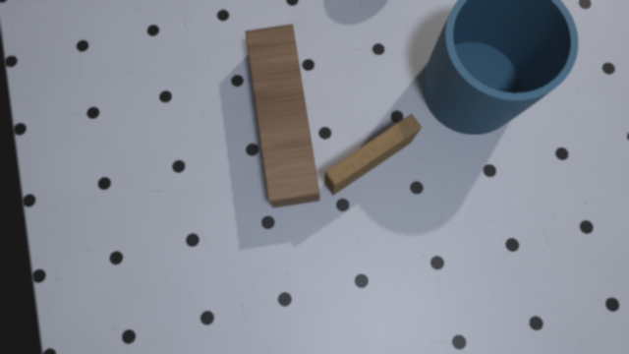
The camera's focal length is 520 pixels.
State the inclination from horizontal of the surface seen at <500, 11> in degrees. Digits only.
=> 89
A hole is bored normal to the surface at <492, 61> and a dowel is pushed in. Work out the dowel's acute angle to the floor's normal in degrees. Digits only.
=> 0
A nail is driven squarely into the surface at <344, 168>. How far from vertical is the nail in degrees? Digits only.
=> 0
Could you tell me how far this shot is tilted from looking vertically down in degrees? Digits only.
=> 11
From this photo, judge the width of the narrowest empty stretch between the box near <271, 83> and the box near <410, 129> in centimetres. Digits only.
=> 0.5
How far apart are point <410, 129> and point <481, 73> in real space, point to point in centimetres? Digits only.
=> 8.4
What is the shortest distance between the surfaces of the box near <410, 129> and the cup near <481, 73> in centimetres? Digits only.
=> 2.3
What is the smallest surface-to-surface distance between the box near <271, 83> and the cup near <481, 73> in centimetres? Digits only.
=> 8.2
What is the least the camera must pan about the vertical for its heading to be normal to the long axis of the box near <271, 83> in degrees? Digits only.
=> 81
